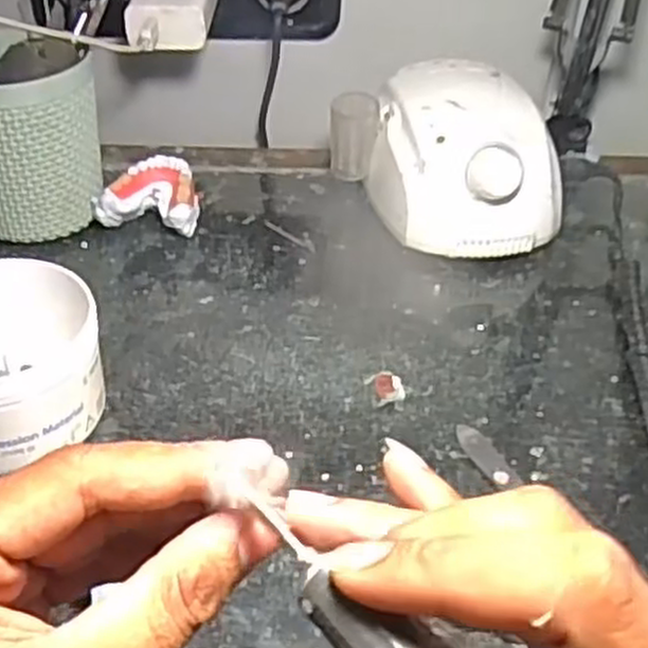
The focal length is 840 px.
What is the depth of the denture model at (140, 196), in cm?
54.9
